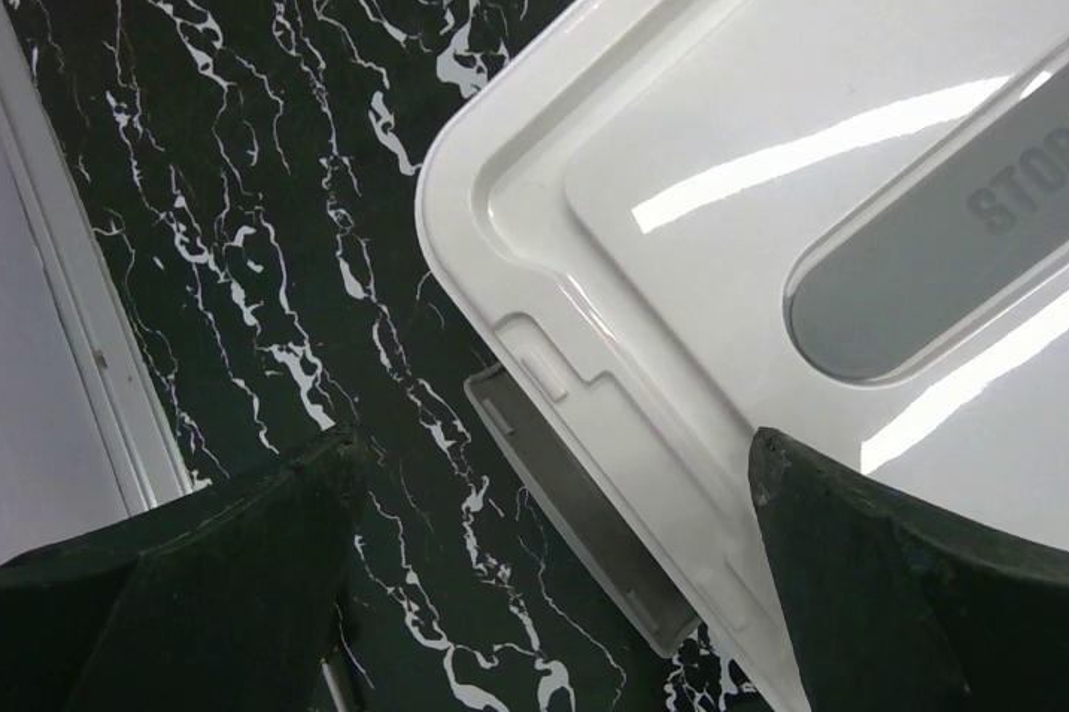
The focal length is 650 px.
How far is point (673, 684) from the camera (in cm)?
31.6
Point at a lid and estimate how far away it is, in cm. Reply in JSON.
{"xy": [808, 216], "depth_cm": 15.7}
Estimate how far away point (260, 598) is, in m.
0.10
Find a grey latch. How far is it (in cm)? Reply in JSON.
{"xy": [598, 534], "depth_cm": 18.9}
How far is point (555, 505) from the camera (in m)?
0.19
